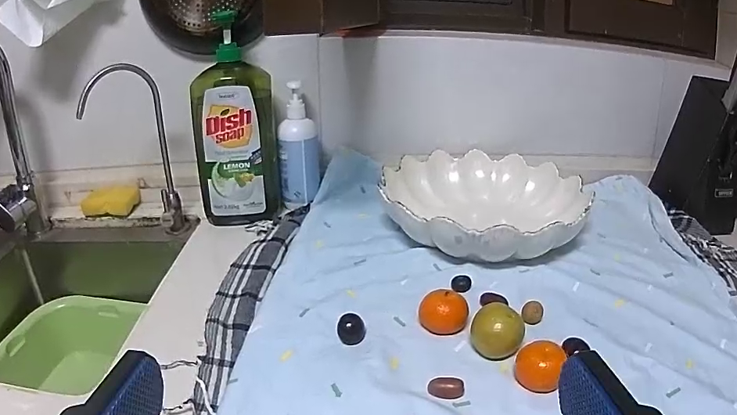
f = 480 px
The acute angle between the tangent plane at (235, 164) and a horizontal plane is 89°.
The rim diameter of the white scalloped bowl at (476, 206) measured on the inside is 10.5 in.
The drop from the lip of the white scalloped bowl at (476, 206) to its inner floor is 2.4 in.
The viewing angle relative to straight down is 67°.
